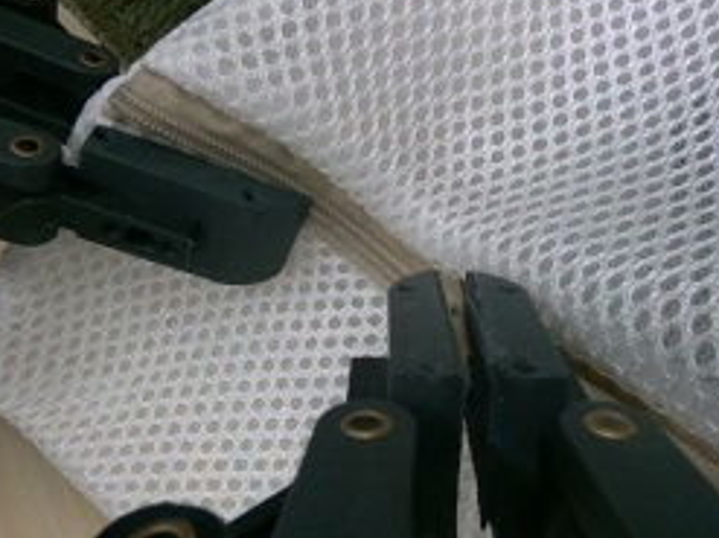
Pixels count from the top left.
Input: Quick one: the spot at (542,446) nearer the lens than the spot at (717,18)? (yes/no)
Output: Yes.
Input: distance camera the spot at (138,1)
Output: 19.5 cm.
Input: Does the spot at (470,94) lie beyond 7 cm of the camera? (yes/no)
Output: Yes.
